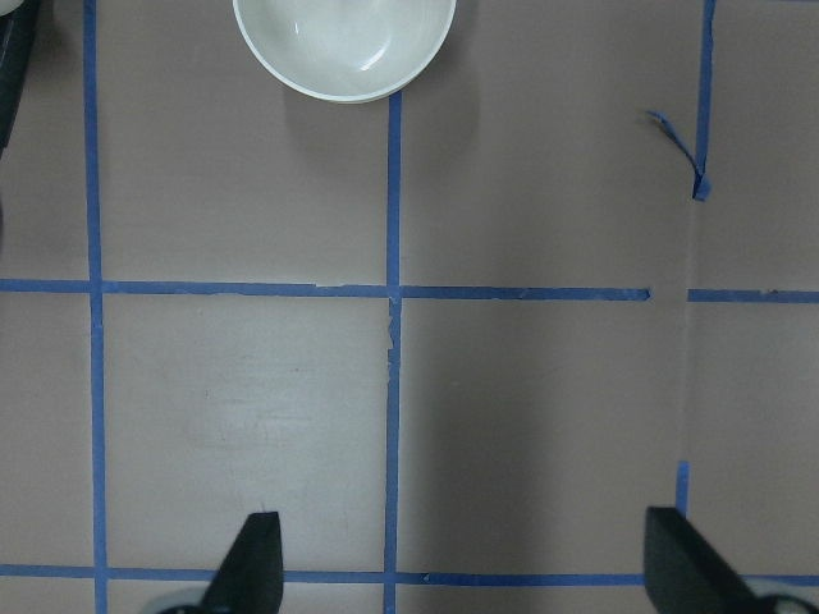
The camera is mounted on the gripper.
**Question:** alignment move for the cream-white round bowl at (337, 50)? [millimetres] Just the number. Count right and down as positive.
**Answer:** (-74, -223)

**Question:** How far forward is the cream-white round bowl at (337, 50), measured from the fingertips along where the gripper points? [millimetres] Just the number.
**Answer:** 327

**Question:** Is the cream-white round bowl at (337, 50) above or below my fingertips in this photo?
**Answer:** above

